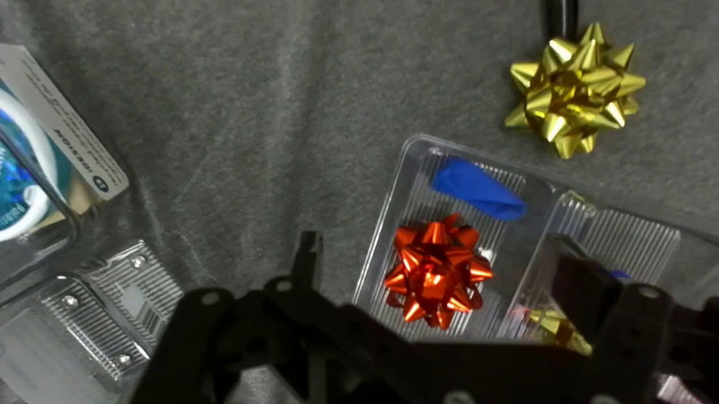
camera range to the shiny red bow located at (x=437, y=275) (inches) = 9.2
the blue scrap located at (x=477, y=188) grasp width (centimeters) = 2.2
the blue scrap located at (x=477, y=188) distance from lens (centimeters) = 23.9
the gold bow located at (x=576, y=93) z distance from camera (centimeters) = 22.1
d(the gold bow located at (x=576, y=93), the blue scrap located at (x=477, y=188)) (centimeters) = 7.2
